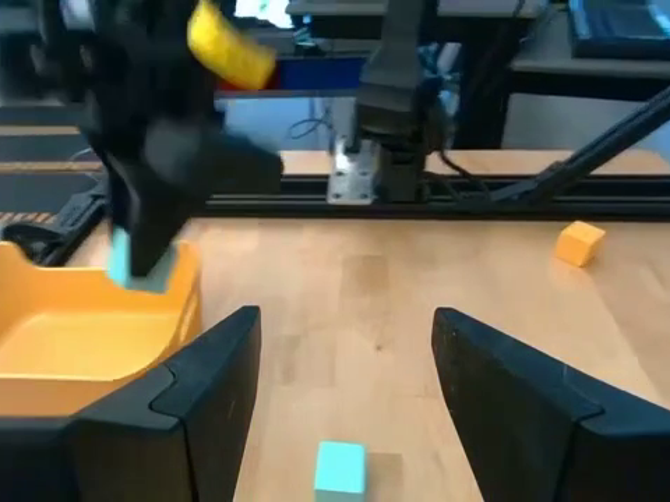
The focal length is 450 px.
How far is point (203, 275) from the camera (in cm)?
46.1
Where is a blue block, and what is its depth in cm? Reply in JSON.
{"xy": [155, 283], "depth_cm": 28.0}
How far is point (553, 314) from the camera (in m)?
0.391
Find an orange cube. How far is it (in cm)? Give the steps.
Position in the image: (579, 237)
Edge pixels: (568, 262), (587, 224)
Size in the image = √((587 − 568)² + (262 − 224)²) = 42 px
Real size ≈ 4.1 cm
Distance from the camera = focal length × real size / size in the image = 450 × 4.1 / 42 = 43.9 cm
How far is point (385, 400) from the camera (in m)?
0.333
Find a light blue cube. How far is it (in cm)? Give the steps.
Position in the image: (341, 474)
Edge pixels: (316, 471), (365, 471)
Size in the image = 365 − 316 = 49 px
Real size ≈ 2.9 cm
Distance from the camera = focal length × real size / size in the image = 450 × 2.9 / 49 = 26.6 cm
